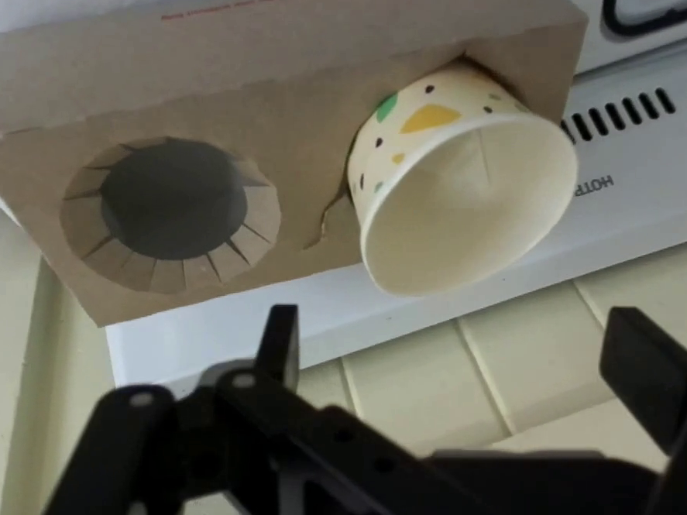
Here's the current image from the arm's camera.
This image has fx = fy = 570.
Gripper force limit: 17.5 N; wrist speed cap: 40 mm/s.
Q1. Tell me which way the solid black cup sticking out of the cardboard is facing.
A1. The cup sticking out isn't solid black; it is cream with colourful spots, and its open end faces toward the camera and downward.

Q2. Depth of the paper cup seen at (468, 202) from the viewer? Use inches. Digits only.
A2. 9.2

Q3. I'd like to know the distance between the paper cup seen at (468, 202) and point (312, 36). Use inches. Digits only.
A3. 3.5

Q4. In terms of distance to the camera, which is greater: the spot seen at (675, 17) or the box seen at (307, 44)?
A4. spot seen at (675, 17)

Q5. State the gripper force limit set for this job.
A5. 17.5 N

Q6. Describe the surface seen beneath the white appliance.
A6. It is a cream or pale beige surface with grooved lines, like tiles or panels.

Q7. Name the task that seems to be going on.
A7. Handling a cup at a cardboard dispenser

